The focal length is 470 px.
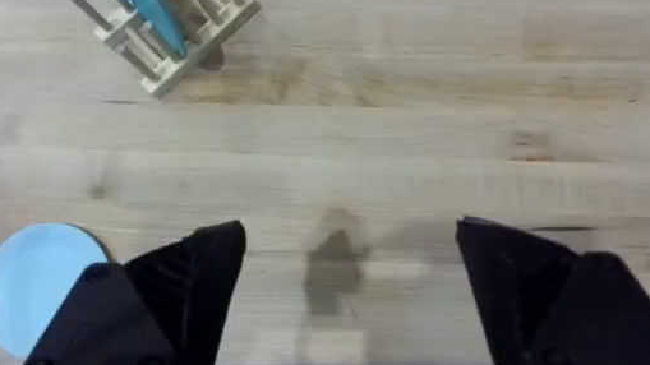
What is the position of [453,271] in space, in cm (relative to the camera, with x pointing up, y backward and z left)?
(-7.5, -38.8, -10.9)

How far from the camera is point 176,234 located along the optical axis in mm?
414

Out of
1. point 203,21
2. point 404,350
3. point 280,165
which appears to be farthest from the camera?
point 203,21

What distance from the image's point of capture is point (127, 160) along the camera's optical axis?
16.91 inches

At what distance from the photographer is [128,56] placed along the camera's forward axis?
1.284 feet

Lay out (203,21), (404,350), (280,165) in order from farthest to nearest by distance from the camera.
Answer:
(203,21), (280,165), (404,350)

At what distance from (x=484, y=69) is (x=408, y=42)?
2.87 inches

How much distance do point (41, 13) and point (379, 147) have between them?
0.347 metres

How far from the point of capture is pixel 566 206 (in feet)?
1.276

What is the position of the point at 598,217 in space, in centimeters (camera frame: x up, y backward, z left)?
(-3.0, -38.5, -23.2)

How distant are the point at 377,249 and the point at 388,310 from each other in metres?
0.052

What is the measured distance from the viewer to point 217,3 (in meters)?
0.438

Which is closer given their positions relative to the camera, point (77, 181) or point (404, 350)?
point (404, 350)

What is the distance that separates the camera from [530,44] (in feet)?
1.363

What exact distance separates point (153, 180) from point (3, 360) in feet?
0.647

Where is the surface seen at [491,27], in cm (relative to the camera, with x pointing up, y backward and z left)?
(14.1, -42.1, -15.1)

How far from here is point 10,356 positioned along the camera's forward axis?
408 mm

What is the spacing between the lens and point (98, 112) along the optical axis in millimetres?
440

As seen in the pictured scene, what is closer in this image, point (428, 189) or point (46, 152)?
point (428, 189)

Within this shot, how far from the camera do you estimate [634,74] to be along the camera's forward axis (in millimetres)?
403

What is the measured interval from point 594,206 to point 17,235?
499 millimetres

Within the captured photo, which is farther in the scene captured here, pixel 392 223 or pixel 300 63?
pixel 300 63

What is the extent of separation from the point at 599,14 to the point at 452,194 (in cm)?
21.4
